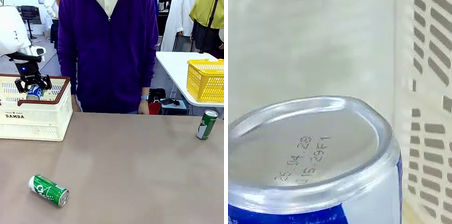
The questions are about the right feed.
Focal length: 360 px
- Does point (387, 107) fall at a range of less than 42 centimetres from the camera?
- yep
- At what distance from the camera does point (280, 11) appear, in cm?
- Point (280, 11) appears at a camera distance of 26.7 centimetres.
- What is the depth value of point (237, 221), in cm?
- In camera coordinates, point (237, 221) has a depth of 8.4 centimetres.
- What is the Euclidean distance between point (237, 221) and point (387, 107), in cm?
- Straight-line distance, point (237, 221) to point (387, 107): 24.4 centimetres.
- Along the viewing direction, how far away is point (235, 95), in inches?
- The range from the camera to point (235, 95) is 11.0 inches.
